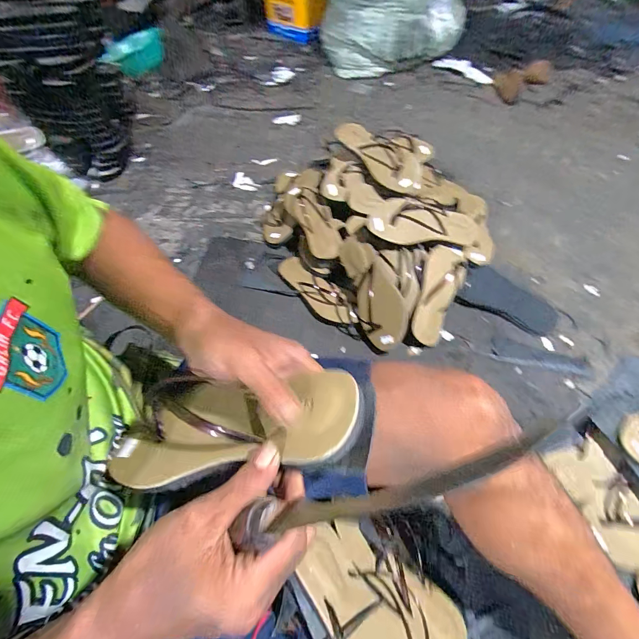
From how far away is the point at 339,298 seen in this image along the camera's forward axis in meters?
0.710

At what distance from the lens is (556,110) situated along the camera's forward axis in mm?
1117

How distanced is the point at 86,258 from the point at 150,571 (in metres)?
0.270

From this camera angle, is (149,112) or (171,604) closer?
(171,604)

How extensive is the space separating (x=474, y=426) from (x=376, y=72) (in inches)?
57.20

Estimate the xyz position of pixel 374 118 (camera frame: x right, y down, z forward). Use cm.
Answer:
(20.3, -73.5, 117.2)

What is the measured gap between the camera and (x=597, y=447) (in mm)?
550

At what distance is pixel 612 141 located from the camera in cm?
102.7

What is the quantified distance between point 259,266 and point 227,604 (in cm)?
68.3

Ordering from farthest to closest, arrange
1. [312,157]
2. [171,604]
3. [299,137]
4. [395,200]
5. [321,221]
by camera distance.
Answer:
1. [299,137]
2. [312,157]
3. [321,221]
4. [395,200]
5. [171,604]

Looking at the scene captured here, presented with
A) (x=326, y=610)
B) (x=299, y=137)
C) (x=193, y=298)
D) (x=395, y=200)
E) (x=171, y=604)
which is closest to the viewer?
(x=171, y=604)

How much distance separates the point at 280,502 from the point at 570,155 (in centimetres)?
129.4

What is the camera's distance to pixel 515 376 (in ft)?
2.098

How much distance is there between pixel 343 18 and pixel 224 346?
4.907ft

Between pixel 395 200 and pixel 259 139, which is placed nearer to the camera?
pixel 395 200

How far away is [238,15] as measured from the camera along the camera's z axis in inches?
57.93

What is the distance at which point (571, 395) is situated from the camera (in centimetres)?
61.7

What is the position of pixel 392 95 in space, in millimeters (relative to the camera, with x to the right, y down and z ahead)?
(288, -881, 1260)

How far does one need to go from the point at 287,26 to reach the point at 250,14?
21.1cm

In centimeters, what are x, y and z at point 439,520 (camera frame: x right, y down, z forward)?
(18.9, 31.8, 52.0)

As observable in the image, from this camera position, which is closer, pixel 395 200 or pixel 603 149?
pixel 395 200

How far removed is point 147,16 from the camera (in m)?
1.519

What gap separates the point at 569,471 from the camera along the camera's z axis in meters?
0.533
